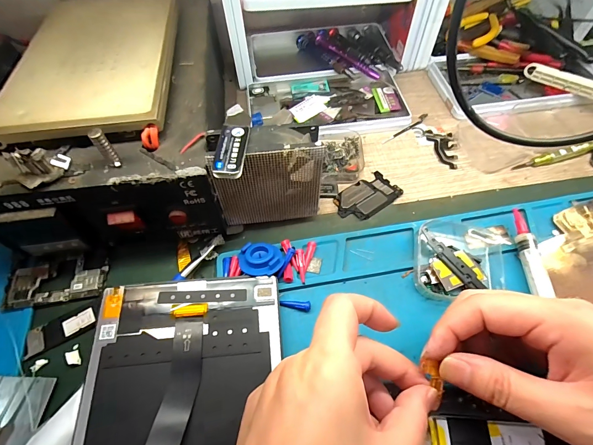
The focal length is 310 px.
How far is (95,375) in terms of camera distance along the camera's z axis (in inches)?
7.75

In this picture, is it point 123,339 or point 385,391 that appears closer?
point 385,391

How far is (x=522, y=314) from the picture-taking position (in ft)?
0.524

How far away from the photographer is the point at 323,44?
0.381 meters

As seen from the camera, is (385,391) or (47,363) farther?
(47,363)

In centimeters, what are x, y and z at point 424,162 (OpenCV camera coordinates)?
(13.3, -6.3, 31.8)

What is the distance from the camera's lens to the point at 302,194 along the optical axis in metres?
0.256

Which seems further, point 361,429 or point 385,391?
point 385,391

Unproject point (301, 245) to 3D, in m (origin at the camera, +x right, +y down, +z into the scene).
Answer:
(0.004, 0.019, 0.258)

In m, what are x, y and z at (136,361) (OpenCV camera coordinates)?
(-0.104, 0.091, 0.200)

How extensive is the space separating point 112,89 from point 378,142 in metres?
0.248

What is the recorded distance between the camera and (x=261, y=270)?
235 millimetres

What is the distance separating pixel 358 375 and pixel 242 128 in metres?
0.165

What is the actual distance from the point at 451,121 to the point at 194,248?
30.8cm

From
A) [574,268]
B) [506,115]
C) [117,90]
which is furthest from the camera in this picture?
[506,115]

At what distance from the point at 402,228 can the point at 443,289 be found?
0.060 metres

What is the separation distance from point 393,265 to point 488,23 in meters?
0.356

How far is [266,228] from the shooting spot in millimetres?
277

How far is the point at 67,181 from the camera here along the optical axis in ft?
0.633

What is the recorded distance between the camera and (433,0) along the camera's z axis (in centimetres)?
32.5

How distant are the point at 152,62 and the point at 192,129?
66 millimetres

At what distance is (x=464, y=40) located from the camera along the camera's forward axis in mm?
382

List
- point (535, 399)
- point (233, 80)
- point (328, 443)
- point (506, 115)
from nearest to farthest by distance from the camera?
point (328, 443), point (535, 399), point (506, 115), point (233, 80)
